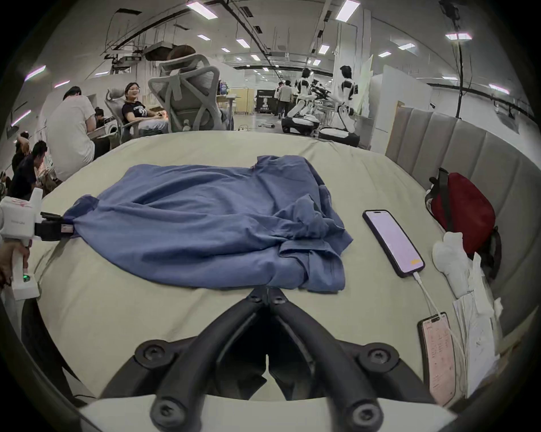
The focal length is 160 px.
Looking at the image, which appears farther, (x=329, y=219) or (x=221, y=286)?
(x=329, y=219)

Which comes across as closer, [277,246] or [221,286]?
[221,286]

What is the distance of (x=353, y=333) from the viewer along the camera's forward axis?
0.448 feet

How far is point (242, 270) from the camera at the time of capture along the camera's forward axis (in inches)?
7.14

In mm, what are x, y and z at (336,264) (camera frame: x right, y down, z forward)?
(87, 64, 195)

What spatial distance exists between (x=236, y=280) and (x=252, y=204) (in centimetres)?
15.2

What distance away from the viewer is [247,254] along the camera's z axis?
20.2 cm

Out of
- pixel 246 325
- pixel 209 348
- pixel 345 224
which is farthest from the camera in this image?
pixel 345 224

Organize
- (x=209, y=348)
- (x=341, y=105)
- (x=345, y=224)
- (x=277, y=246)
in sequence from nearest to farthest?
1. (x=209, y=348)
2. (x=277, y=246)
3. (x=345, y=224)
4. (x=341, y=105)

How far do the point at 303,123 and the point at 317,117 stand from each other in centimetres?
67.9

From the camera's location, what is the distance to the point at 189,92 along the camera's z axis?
76.2 centimetres

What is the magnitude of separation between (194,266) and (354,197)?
365 mm

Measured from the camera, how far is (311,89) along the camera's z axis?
2448 millimetres

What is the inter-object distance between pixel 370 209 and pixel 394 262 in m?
0.15

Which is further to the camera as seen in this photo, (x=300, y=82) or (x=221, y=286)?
(x=300, y=82)

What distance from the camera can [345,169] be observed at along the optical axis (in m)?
0.50

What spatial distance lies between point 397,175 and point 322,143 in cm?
40.7

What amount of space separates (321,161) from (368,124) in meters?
2.92

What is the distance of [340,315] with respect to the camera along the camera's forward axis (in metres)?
0.16

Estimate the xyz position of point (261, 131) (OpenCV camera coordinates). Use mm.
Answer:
(-199, -1847, 3236)

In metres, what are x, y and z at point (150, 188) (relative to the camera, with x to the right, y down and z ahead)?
(-0.269, -0.062, 0.296)

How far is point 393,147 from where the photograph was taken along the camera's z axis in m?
0.71

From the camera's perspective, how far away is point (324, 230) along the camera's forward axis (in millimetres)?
219
